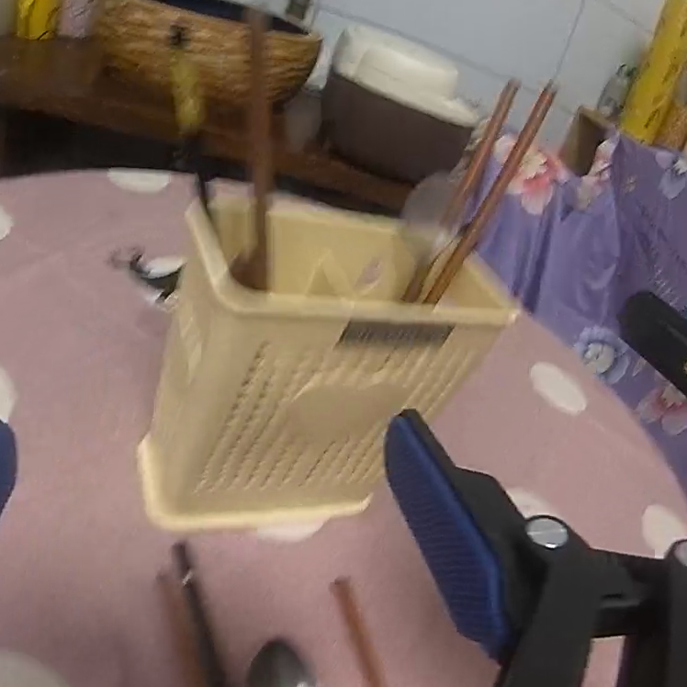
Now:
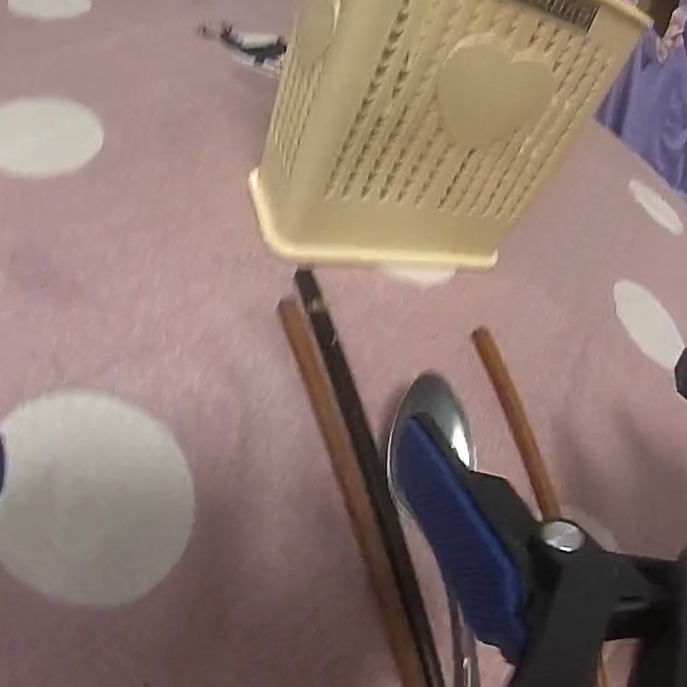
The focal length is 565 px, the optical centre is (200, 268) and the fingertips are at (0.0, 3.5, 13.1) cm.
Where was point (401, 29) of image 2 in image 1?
[252, 378]
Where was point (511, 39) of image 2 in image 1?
[359, 372]
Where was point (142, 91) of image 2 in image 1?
[52, 342]
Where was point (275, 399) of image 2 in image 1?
[151, 657]
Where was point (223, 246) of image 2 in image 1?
[113, 518]
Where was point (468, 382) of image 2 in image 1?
[324, 626]
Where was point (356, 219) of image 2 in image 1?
[227, 498]
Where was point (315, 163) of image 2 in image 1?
[184, 466]
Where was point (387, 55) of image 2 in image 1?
[240, 397]
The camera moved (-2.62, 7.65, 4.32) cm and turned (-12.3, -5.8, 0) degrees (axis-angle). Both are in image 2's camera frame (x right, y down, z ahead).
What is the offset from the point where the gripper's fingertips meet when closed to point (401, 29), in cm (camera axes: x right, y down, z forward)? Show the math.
Same point in image 1: (252, 378)
Lens distortion: too large to triangulate
Depth ≈ 16.6 cm
Right of the camera ≈ 6.7 cm
Down from the camera ≈ -7.9 cm
From the fingertips = (right, down, depth) − fingertips = (6.7, -7.9, 16.6) − (0.0, 3.5, 13.1) = (6.7, -11.4, 3.5) cm
Would closing now pinch that exact spot? no
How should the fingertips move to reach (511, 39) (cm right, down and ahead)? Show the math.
Same point in image 1: (359, 372)
Lens distortion: too large to triangulate
Depth ≈ 16.8 cm
Right of the camera ≈ 11.2 cm
Down from the camera ≈ -8.2 cm
From the fingertips = (right, down, depth) − fingertips = (11.2, -8.2, 16.8) − (0.0, 3.5, 13.1) = (11.2, -11.7, 3.7) cm
Would closing now pinch that exact spot? no
